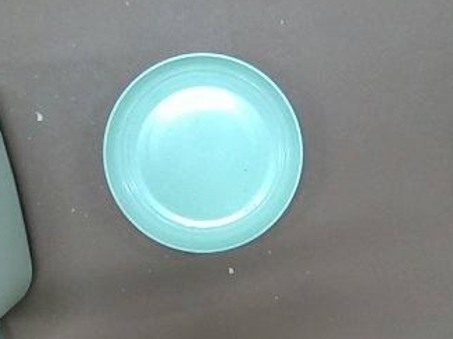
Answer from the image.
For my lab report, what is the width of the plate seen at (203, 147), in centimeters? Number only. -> 19.9
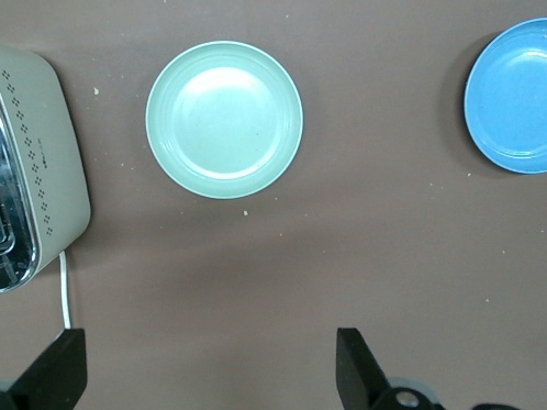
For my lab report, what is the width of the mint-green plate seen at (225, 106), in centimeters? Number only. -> 19.9
